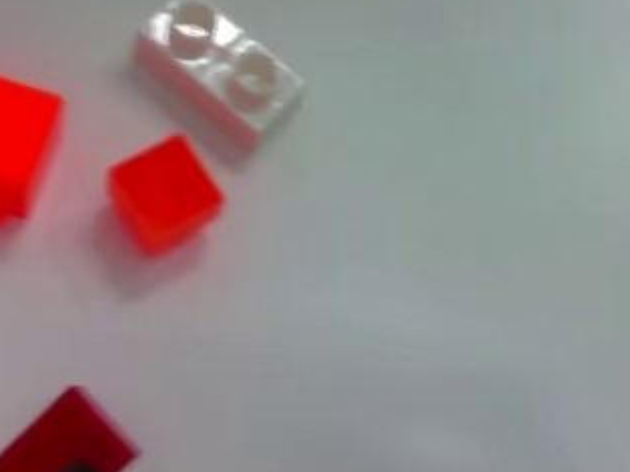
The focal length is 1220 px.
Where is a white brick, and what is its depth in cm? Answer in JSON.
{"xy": [221, 67], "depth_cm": 23.4}
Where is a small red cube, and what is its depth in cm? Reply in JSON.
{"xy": [163, 195], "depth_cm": 21.7}
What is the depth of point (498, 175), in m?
0.247
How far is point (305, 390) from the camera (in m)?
0.219
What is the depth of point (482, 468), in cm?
22.0
